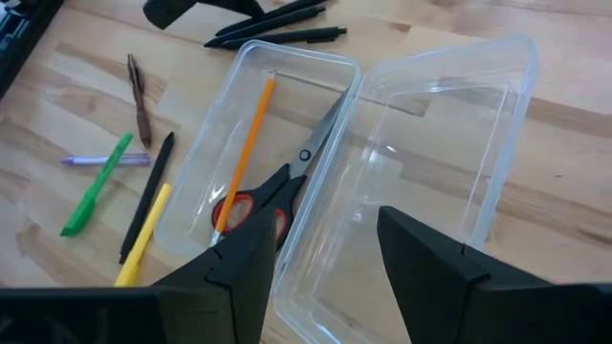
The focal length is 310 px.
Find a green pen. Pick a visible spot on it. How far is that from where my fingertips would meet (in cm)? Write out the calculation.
Where the fingertips would meet: at (335, 224), depth ≈ 10.9 cm
Green pen: at (81, 215), depth ≈ 33.7 cm
Ahead = object depth - fingertip depth = 33.7 - 10.9 = 22.8 cm
Right of the fingertips ≈ -25.5 cm
Down from the fingertips ≈ 3.0 cm
Total distance = sqrt(ahead^2 + right^2 + down^2) = sqrt(22.8^2 + (-25.5)^2 + 3.0^2) = 34.3 cm
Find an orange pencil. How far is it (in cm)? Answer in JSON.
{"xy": [241, 167], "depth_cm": 28.5}
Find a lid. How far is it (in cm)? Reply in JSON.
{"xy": [417, 159], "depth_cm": 26.1}
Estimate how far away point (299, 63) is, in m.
0.322
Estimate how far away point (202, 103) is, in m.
0.345
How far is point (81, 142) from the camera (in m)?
0.384
